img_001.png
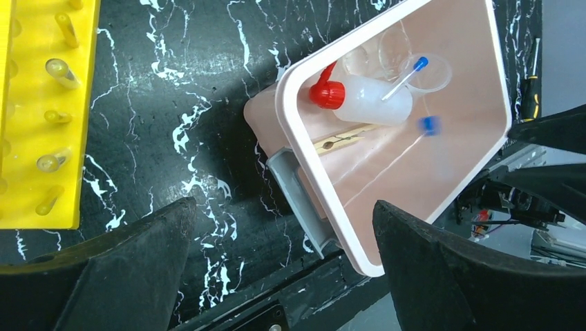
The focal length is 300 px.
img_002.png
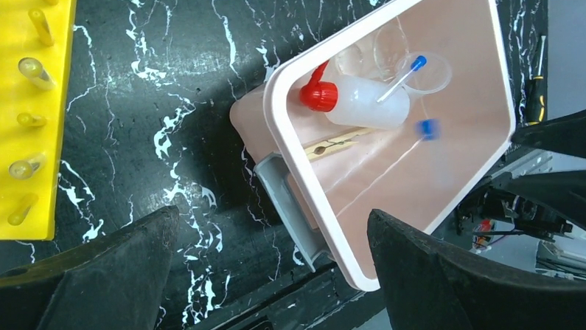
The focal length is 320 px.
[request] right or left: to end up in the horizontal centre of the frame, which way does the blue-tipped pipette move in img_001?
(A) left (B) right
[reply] (A) left
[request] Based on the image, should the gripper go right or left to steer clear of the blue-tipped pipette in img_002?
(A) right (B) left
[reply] (B) left
